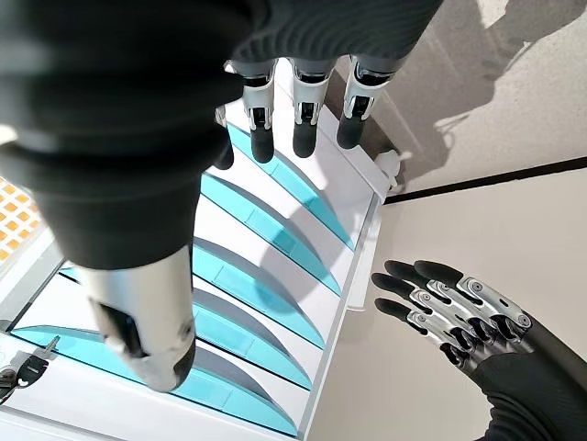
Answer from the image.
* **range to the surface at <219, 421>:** 0.447 m
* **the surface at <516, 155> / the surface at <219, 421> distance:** 0.936 m
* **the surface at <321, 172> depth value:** 0.628 m
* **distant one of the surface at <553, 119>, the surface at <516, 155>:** the surface at <516, 155>
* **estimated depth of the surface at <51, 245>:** 0.353 m
